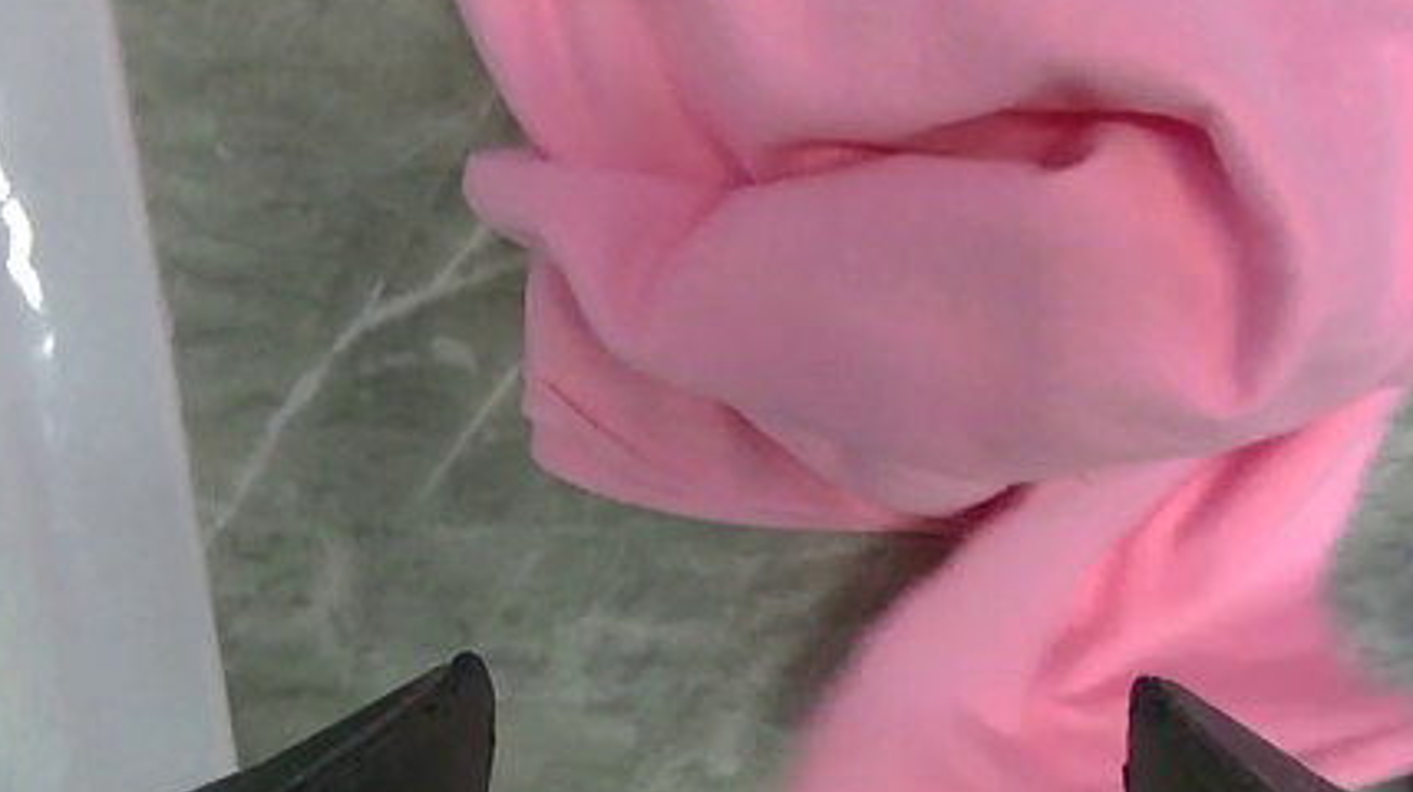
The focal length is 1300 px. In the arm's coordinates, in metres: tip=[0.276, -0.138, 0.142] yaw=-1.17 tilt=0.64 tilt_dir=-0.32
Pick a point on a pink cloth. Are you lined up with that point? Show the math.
Pink cloth: at (1041, 127)
Going straight down, the gripper lands at: (554, 408)
Error right in the image ≈ 0.060 m
Error up in the image ≈ 0.057 m
Image right, in the arm's axes = (cos(yaw), sin(yaw)) = (cos(-1.17), sin(-1.17)) = (0.390, -0.921)
Image up, in the arm's axes = (-sin(yaw), cos(yaw)) = (0.921, 0.390)
Move = error right × image right + error up × image up = 0.060 × (0.390, -0.921) + 0.057 × (0.921, 0.390) = (0.076, -0.033) m
Goal = tip + move = (0.276, -0.138) + (0.076, -0.033) = (0.352, -0.171) m
Length of the move = √(0.076² + (-0.033)²) = 0.083 m
Lined up (within 0.02 m)? 0.083 ≥ 0.02, so no
